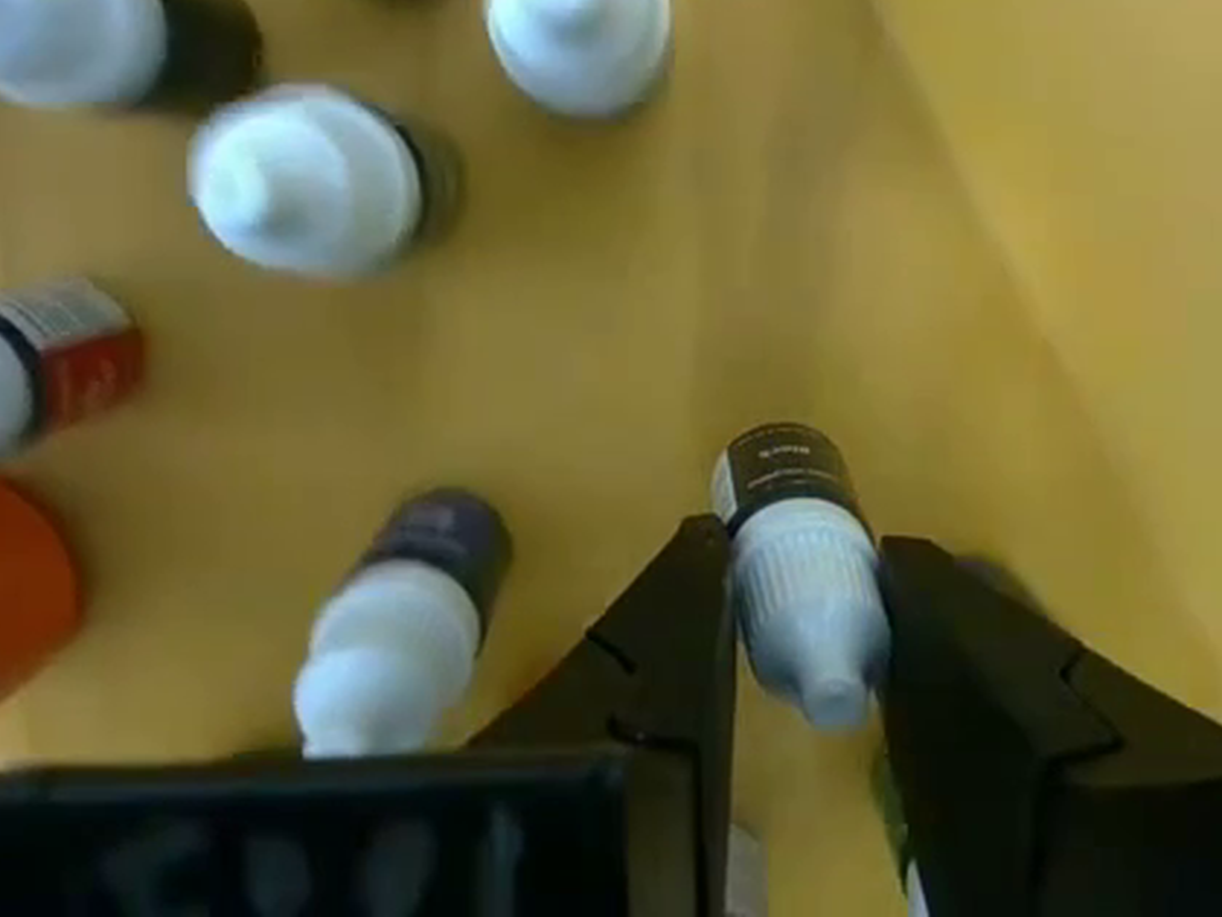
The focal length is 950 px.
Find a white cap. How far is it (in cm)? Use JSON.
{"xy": [577, 1], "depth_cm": 7.9}
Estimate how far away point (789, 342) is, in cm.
13.4
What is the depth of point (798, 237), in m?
0.13
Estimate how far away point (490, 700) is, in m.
0.14
